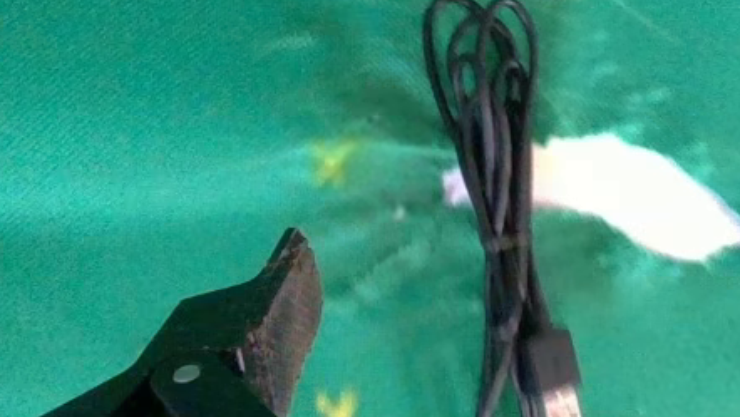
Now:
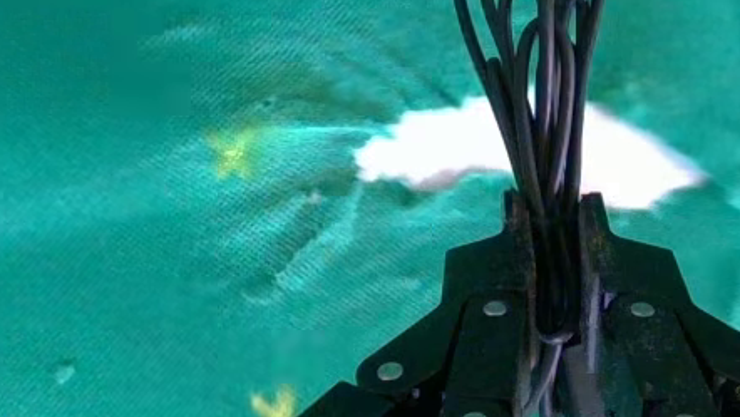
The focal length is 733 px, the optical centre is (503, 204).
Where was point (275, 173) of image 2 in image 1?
[367, 186]
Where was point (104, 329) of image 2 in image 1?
hidden
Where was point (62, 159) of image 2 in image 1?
[169, 148]
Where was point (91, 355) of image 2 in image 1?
hidden
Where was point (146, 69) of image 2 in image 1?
[259, 71]
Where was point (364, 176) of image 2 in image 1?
[447, 200]
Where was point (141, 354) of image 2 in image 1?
hidden
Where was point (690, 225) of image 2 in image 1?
[739, 282]
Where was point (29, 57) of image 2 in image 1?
[150, 46]
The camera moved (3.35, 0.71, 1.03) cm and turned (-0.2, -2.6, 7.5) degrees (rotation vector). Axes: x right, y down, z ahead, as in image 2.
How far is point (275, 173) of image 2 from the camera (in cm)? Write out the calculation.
Same point in image 1: (367, 186)
Lens distortion: small
With the camera's turn undone = (367, 186) rotated by (0.2, 2.6, -7.5) degrees = (400, 199)
Parallax in x = 400 - 275 = 125 px
Pixels from centre = 400 - 503 = -103 px
Depth = (focal length * move right - pixels from centre * move ahead) / parallax = (733 * 3.35 - (-103) * 1.03) / 125 = (2455.55 - (-106.09)) / 125 = 2561.64 / 125 = 20.5 cm
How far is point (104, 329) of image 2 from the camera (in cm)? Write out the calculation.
Same point in image 1: hidden, so can't triangulate
Depth by eye ~ 19.3 cm
